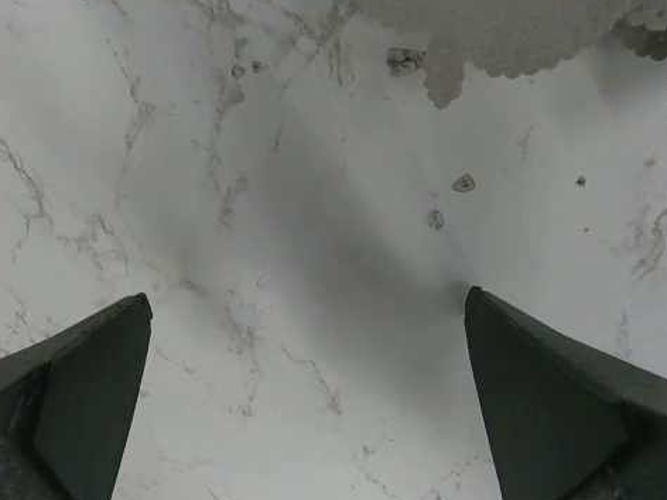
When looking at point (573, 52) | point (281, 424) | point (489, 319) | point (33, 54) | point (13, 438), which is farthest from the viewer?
point (281, 424)

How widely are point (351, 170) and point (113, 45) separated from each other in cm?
7.2

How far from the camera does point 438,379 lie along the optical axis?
0.166 meters

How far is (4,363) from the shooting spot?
0.311 feet

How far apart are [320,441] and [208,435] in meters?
0.041

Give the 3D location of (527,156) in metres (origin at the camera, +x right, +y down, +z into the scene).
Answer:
(0.047, -0.023, 0.135)

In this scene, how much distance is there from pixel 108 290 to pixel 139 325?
4.8 centimetres

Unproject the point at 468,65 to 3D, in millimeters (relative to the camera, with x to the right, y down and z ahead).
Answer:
(31, -43, 129)

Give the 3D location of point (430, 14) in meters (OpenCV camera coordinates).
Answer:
(0.019, -0.047, 0.109)

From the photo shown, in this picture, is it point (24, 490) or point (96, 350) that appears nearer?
point (24, 490)

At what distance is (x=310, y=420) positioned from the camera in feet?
0.599

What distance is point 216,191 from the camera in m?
0.157

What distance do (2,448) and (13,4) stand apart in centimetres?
12.6

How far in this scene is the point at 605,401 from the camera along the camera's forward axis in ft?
0.264

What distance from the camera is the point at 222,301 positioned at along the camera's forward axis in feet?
0.563

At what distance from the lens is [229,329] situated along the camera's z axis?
6.90 inches

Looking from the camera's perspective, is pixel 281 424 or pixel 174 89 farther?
pixel 281 424

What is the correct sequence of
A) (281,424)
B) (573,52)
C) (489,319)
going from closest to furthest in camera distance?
(573,52), (489,319), (281,424)

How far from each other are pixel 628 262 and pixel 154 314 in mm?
138

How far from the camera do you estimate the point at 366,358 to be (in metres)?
0.168

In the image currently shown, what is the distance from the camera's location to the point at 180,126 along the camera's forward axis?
151mm

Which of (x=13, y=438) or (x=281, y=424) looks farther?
(x=281, y=424)

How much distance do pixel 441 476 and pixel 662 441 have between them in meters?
0.123
